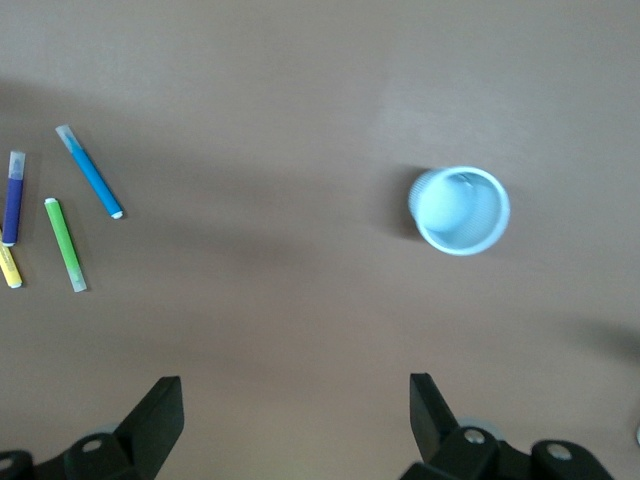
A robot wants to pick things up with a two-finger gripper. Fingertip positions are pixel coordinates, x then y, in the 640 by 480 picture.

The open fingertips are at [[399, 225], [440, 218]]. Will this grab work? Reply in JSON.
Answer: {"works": true}

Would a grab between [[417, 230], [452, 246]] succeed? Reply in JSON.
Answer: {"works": false, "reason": "too_narrow"}

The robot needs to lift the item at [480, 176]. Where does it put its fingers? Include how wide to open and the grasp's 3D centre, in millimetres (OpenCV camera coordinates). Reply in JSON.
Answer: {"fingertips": [[429, 164], [508, 189]], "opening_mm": 88, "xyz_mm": [153, -68, 404]}

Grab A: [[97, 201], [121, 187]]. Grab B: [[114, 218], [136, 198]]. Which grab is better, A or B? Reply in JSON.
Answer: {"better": "A", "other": "off_balance"}

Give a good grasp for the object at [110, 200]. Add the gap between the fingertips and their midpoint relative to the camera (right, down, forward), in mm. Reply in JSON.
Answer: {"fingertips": [[82, 179], [104, 158]], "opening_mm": 43, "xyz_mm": [-298, -94, 499]}

